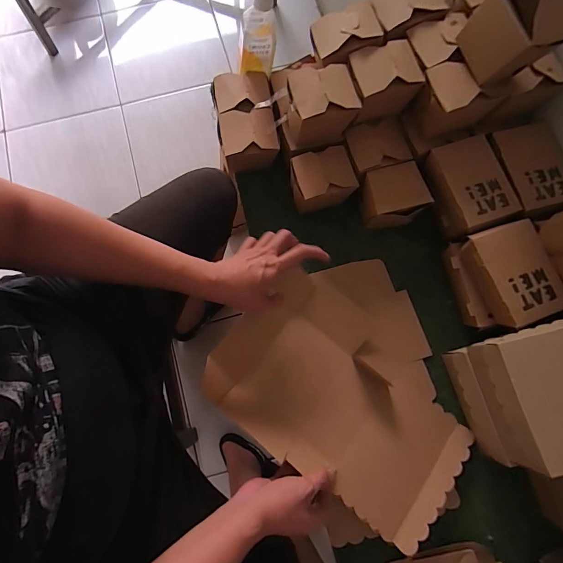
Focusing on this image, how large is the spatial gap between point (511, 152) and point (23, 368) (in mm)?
755

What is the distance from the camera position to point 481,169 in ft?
2.067

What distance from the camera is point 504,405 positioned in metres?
0.535

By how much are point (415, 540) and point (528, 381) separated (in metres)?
0.283

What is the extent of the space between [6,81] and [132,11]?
0.563 meters

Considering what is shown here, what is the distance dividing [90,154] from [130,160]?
14.3cm

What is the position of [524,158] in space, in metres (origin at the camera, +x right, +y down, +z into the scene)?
(0.390, -0.202, 0.651)

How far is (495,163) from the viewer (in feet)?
2.092

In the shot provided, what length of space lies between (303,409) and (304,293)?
0.190m

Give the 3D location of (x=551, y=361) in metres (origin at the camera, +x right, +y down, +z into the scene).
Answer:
(0.349, 0.106, 0.530)

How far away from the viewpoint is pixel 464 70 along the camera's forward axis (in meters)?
0.586

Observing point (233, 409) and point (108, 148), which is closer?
point (233, 409)

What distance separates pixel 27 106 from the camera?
1154 millimetres

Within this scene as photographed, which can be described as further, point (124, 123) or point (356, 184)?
point (124, 123)

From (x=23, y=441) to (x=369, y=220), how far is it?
573mm

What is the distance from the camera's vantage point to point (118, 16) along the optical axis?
1353 mm

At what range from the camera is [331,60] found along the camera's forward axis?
59.4 cm

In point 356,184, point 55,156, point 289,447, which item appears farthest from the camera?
point 55,156

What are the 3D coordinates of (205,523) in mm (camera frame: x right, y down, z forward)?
(-93, 288, 422)

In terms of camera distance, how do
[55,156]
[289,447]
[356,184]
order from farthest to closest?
[55,156]
[356,184]
[289,447]

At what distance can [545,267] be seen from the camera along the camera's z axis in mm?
602

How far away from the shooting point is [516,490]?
2.076 ft

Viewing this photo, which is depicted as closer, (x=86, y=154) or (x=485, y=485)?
(x=485, y=485)
